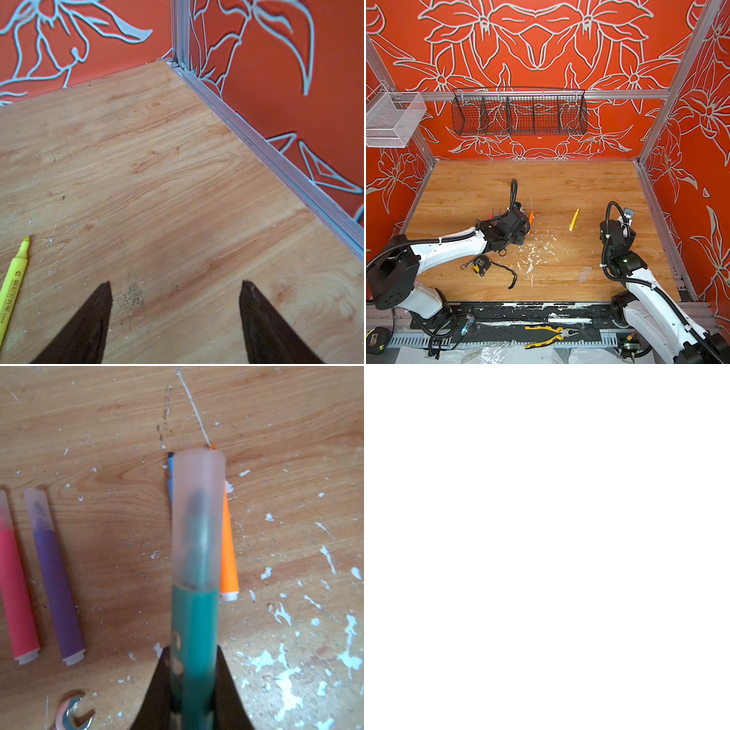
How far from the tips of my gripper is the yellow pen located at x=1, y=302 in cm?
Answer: 21.4 cm
